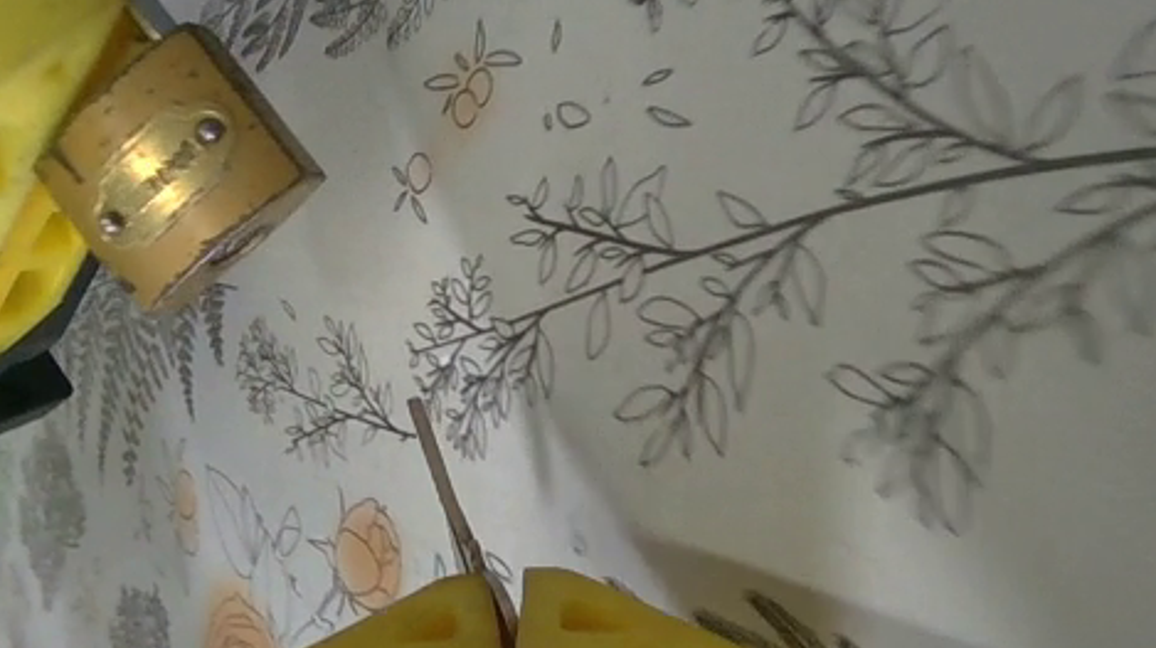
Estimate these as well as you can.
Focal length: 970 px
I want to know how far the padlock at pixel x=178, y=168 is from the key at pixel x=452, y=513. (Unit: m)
0.056
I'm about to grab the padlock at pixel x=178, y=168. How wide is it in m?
0.029
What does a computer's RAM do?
Temporarily stores data in active use
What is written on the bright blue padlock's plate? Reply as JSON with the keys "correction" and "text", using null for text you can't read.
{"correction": "The padlock is brass-coloured, not bright blue.", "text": null}
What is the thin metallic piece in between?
It is between your two yellow gripper fingers.
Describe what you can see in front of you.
A worn, brass-coloured padlock is held by yellow fingers at the upper left, above a pale surface printed with leafy branches and orange flowers. At the bottom, your own yellow fingers are gripping a thin, metallic piece that looks like a key seen edge-on.
